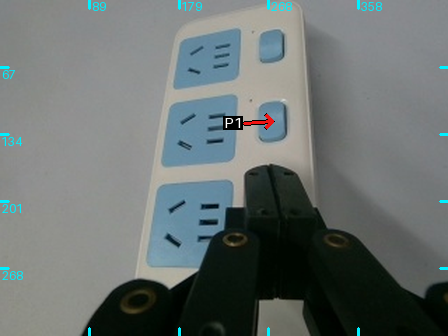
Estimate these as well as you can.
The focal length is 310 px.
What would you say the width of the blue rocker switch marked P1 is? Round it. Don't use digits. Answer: one centimetre
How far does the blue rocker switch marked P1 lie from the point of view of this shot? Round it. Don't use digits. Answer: thirteen centimetres
